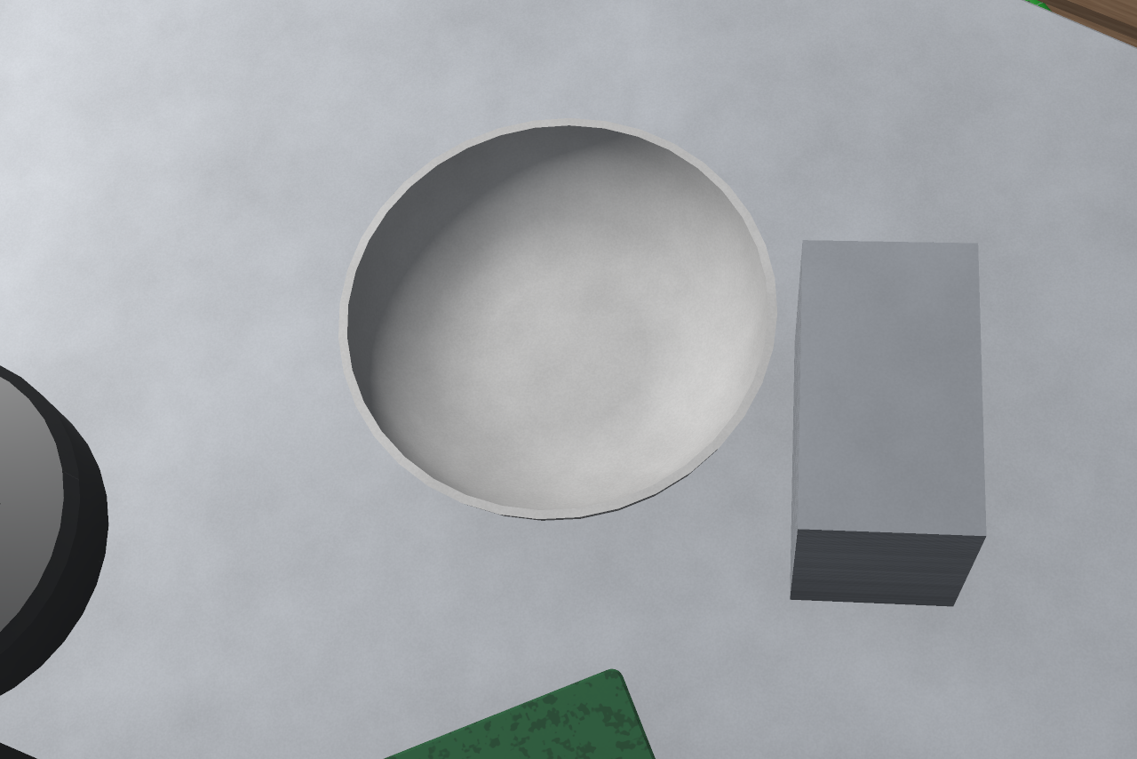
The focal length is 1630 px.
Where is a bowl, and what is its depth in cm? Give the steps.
Location: (558, 319)
Endpoints: (338, 334), (777, 304)
Apparent size = sqrt((777 - 338)**2 + (334 - 304)**2) = 440 px
Physical size ~ 14.7 cm
Distance from the camera = focal length * physical size / apparent size = 1630 * 14.7 / 440 = 54.5 cm
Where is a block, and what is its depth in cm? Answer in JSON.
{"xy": [886, 423], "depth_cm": 47.8}
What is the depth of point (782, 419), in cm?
56.4
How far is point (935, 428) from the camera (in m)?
0.476
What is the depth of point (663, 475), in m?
0.536
